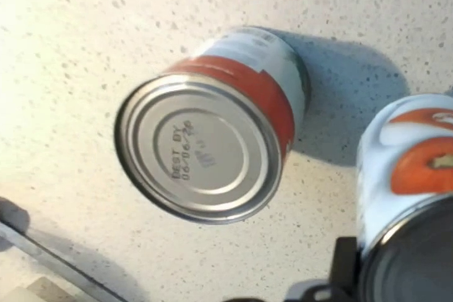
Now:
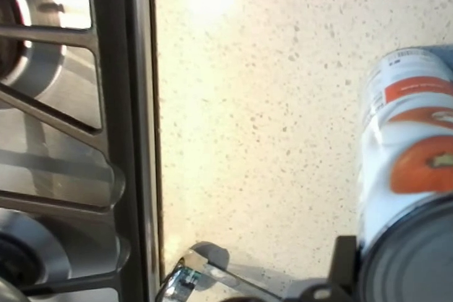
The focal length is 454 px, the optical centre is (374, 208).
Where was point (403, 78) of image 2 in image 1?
[203, 54]
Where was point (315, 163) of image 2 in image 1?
hidden
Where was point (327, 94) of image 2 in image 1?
[158, 58]
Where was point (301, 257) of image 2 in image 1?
[117, 237]
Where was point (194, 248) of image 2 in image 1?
out of view
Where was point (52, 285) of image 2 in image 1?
out of view
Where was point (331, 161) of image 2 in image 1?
hidden
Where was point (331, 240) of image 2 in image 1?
[154, 225]
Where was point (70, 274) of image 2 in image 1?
out of view
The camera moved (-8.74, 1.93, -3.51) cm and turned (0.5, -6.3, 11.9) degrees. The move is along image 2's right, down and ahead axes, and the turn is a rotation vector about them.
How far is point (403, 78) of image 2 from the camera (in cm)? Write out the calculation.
Match in image 1: (203, 54)
Lens distortion: small
Without the rotation = (203, 54) rotated by (-0.5, 6.3, -11.9) degrees = (232, 96)
Parallax in x = 232 - 403 = -171 px
Pixels from centre = 232 - 374 = -142 px
Depth = (focal length · move right - pixels from centre · move ahead) / parallax = (454 · (-8.74) - (-142) · (-3.51)) / (-171) = (-3967.96 - 498.42) / (-171) = -4466.38 / (-171) = 26.1 cm
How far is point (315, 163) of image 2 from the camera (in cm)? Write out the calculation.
Match in image 1: hidden, so can't triangulate
Depth by eye ≈ 37.1 cm
